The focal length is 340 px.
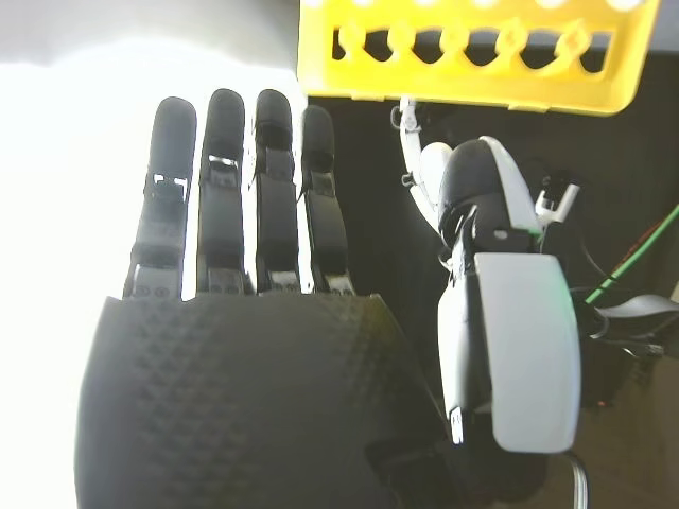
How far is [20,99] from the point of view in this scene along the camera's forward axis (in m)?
0.27

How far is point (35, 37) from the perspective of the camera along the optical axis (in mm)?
272

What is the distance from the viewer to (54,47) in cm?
28.4

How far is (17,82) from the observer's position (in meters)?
0.27

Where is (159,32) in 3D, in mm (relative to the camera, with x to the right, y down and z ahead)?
(-196, -260, 348)

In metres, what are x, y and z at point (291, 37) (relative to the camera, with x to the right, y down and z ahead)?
(-0.071, -0.333, 0.465)

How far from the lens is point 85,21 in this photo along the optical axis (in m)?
0.30

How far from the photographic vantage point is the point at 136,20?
12.98 inches

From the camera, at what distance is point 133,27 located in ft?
1.08

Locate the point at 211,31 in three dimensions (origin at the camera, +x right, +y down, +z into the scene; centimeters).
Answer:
(-15.4, -28.8, 38.7)

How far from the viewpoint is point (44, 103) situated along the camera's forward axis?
0.28m

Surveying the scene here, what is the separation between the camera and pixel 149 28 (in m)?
0.34
